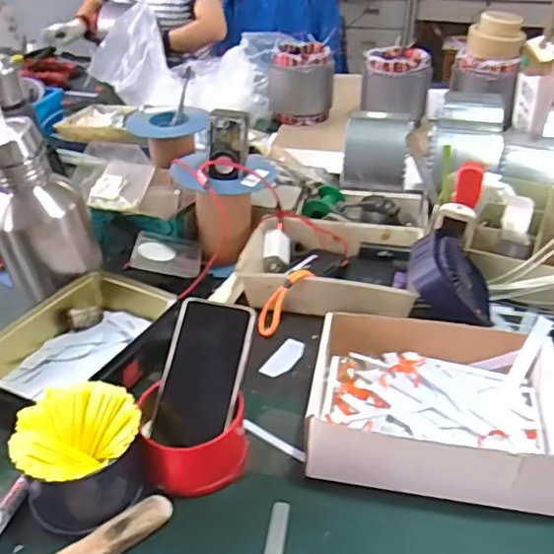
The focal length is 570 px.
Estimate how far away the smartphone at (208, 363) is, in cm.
56.6
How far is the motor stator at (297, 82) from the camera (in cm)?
141.1
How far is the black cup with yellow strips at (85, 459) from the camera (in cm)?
51.2
